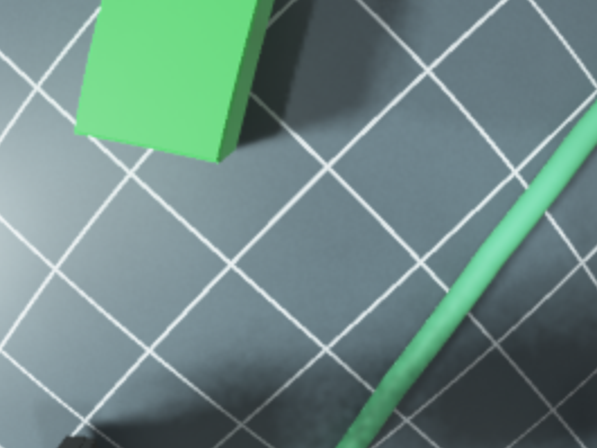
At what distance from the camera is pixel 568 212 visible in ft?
0.270

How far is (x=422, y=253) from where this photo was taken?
0.083 metres

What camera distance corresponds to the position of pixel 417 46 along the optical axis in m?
0.076

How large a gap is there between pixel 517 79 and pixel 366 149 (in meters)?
0.027

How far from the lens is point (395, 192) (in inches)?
3.20

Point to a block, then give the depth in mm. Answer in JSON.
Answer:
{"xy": [179, 37], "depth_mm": 57}

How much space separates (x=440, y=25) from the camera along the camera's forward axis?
0.075 meters

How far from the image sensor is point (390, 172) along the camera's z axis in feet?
0.264

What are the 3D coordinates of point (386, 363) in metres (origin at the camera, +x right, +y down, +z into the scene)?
(0.015, 0.024, 0.088)

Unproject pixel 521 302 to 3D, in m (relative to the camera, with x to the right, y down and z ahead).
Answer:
(0.039, 0.013, 0.086)

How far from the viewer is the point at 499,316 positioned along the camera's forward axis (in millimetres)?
86

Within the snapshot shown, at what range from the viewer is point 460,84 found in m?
0.078
